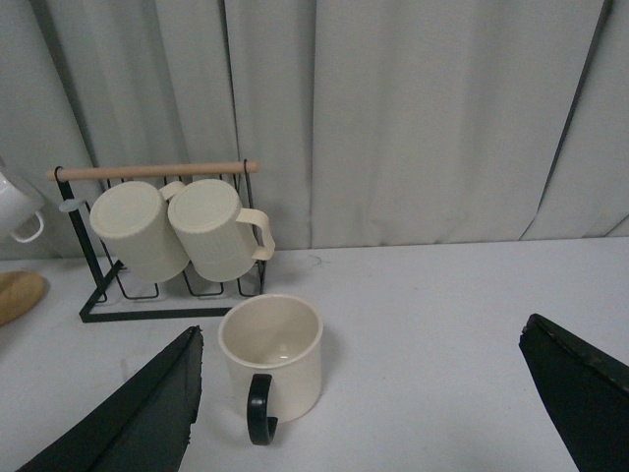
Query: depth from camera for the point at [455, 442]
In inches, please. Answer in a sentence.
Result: The estimated depth of the point at [455, 442] from the camera is 13.6 inches.
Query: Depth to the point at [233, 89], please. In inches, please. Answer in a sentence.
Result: The distance between the lens and the point at [233, 89] is 18.4 inches.
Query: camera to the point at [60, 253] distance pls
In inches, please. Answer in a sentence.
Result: The point at [60, 253] sits 24.2 inches from the camera.
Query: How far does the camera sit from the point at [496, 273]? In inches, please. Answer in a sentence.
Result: The camera depth at the point at [496, 273] is 21.9 inches.
